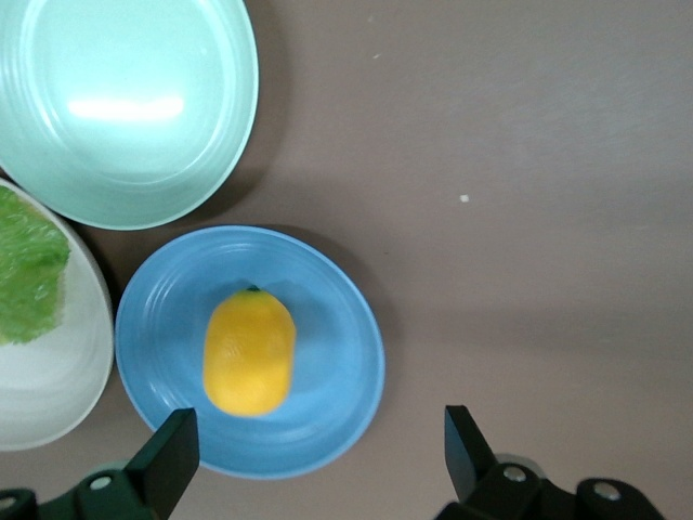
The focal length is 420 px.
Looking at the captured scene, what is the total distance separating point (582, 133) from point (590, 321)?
128mm

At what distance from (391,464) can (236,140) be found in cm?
27.4

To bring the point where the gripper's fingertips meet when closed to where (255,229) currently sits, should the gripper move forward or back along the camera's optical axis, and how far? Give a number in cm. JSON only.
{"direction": "forward", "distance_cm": 10.1}

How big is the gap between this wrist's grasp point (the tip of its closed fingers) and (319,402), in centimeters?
16.3

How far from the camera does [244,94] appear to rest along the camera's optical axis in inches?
10.26

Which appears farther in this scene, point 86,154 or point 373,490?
point 373,490

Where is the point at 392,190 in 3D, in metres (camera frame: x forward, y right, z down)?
(0.284, 0.029, -0.048)

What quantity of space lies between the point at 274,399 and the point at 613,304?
0.24 metres

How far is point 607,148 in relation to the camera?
0.26 m

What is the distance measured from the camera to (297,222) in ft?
0.97

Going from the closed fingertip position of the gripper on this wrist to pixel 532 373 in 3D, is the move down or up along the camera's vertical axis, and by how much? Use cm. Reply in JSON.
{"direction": "down", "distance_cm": 2.2}

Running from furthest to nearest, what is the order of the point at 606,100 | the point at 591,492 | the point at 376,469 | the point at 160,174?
the point at 376,469 → the point at 160,174 → the point at 606,100 → the point at 591,492

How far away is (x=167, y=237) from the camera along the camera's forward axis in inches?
12.26

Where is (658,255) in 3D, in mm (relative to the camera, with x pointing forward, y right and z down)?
(276, 206, -4)

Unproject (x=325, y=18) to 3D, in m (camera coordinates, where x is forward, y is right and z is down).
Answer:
(0.262, -0.015, -0.153)

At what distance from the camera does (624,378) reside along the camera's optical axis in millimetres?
299

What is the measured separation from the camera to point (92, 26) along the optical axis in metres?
0.27

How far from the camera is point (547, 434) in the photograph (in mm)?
317

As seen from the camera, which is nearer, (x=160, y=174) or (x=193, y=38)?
(x=193, y=38)

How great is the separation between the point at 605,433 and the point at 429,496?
0.14 m

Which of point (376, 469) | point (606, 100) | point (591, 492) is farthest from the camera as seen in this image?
point (376, 469)

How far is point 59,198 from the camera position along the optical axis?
28.4 centimetres

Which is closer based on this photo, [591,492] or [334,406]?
[591,492]

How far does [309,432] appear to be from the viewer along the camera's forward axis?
32.4cm

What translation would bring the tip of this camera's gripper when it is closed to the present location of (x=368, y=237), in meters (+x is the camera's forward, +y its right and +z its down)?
(0.130, 0.024, -0.076)

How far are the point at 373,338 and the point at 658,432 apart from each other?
225mm

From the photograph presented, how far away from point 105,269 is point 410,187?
0.792 feet
